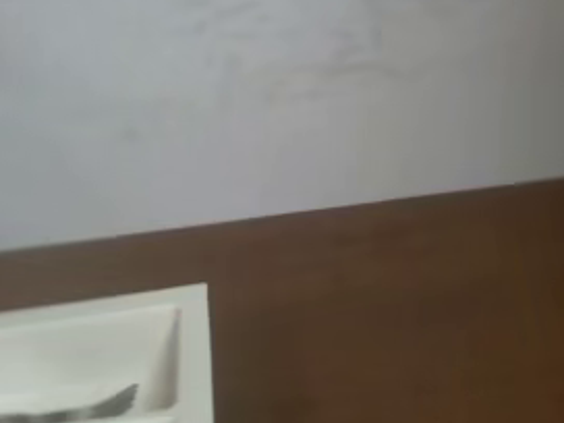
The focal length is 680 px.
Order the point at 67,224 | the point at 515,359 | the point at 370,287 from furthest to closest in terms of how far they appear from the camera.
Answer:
the point at 67,224 > the point at 370,287 > the point at 515,359

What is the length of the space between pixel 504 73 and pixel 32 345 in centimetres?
45.7

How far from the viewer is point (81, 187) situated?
0.619m

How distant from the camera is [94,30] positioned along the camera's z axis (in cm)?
56.5

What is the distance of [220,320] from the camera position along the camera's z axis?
49.4cm

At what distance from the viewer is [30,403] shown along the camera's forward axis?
424 millimetres

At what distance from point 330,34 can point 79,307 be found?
1.042 feet

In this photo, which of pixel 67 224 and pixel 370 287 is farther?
pixel 67 224

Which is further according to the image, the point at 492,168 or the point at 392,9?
the point at 492,168

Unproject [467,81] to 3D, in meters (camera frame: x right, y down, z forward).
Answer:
(0.166, -0.117, 0.611)

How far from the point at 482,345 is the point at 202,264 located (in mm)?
241

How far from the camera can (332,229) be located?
60.7 centimetres

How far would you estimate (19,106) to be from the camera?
585mm

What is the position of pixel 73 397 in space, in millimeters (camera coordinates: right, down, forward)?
(-134, 118, 426)

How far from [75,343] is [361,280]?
219 mm

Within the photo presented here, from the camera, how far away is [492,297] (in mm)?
486

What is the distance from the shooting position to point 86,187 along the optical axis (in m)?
0.620

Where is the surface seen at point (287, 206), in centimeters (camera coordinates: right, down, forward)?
(0.4, -0.5, 64.6)

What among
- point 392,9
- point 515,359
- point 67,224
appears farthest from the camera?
point 67,224

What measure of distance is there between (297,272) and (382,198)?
15.0 centimetres

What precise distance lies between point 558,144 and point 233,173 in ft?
1.005

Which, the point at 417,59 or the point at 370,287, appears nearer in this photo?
the point at 370,287

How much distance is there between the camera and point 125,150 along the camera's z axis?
2.000 ft
